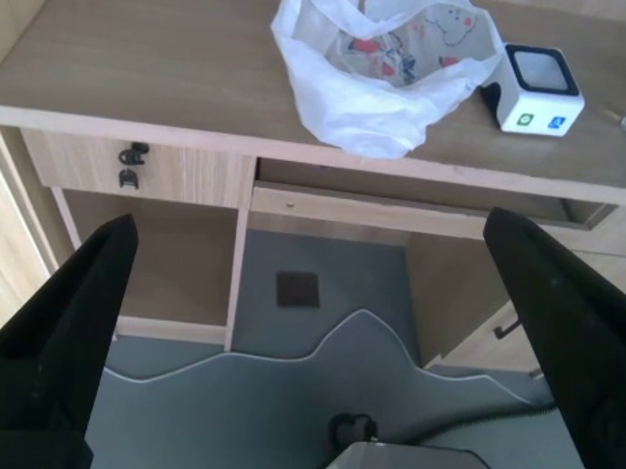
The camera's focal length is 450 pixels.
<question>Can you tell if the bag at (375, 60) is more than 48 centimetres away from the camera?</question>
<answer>yes</answer>
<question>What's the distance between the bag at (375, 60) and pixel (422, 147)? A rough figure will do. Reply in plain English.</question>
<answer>It comes to 18 centimetres.</answer>
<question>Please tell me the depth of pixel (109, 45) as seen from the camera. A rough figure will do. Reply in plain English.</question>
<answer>Pixel (109, 45) sits about 58 centimetres away.</answer>
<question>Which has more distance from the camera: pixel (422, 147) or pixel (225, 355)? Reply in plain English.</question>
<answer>Pixel (225, 355) sits farther back.</answer>
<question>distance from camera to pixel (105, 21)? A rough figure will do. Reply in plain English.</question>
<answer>The camera is 62 centimetres from pixel (105, 21).</answer>
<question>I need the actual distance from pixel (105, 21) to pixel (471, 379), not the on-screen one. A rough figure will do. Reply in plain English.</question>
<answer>Approximately 114 centimetres.</answer>
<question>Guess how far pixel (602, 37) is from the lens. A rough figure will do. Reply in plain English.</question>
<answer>It's roughly 88 centimetres from the lens.</answer>
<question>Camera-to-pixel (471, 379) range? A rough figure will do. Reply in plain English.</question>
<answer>120 centimetres, roughly.</answer>
